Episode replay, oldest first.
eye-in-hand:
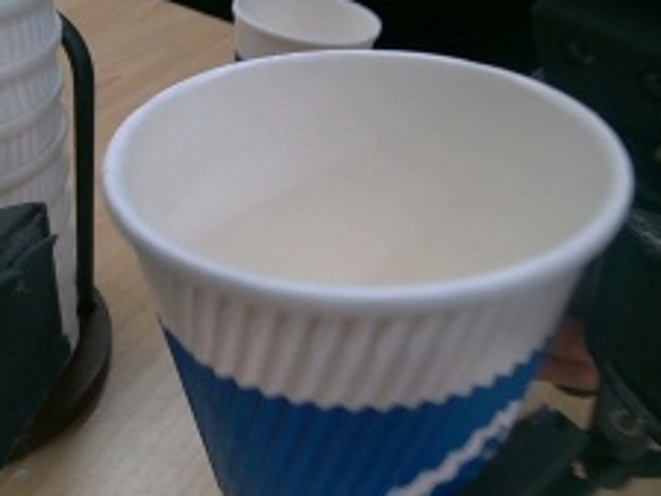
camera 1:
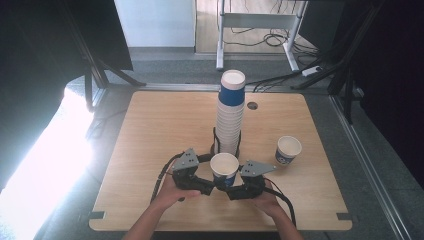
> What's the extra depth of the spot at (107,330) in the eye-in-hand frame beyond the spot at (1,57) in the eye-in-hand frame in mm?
101 millimetres
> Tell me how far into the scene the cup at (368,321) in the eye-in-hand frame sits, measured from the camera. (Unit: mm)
76 millimetres
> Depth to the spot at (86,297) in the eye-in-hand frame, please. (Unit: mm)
246 millimetres
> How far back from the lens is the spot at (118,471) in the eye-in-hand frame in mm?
216 millimetres
